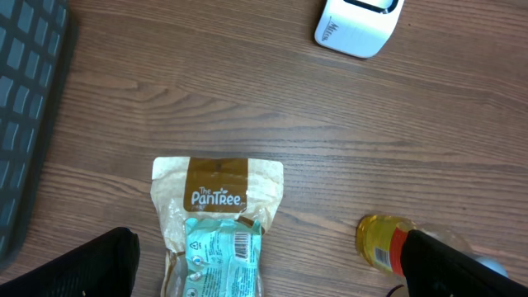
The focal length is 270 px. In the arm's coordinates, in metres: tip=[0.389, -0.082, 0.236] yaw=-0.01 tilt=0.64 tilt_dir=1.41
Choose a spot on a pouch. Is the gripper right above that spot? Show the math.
Pouch: pixel (216, 223)
Spot straight below the gripper: (242, 211)
Error right in the image ≈ -0.027 m
Error up in the image ≈ -0.011 m
Image right, in the arm's axes = (cos(yaw), sin(yaw)) = (cos(-0.01), sin(-0.01)) = (1.000, -0.010)
Image up, in the arm's axes = (-sin(yaw), cos(yaw)) = (0.010, 1.000)
Move = error right × image right + error up × image up = -0.027 × (1.000, -0.010) + (-0.011) × (0.010, 1.000) = (-0.027, -0.011) m
Target = tip + move = (0.389, -0.082) + (-0.027, -0.011) = (0.362, -0.093) m
Distance to move = √((-0.027)² + (-0.011)²) = 0.029 m
Lined up (within 0.02 m)? 0.029 ≥ 0.02, so no
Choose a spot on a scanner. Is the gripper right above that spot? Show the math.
Scanner: pixel (359, 24)
Spot straight below the gripper: (242, 211)
Error right in the image ≈ 0.135 m
Error up in the image ≈ 0.223 m
Image right, in the arm's axes = (cos(yaw), sin(yaw)) = (cos(-0.01), sin(-0.01)) = (1.000, -0.010)
Image up, in the arm's axes = (-sin(yaw), cos(yaw)) = (0.010, 1.000)
Move = error right × image right + error up × image up = 0.135 × (1.000, -0.010) + 0.223 × (0.010, 1.000) = (0.137, 0.222) m
Target = tip + move = (0.389, -0.082) + (0.137, 0.222) = (0.526, 0.140) m
Distance to move = √(0.137² + 0.222²) = 0.261 m
Lined up (within 0.02 m)? 0.261 ≥ 0.02, so no
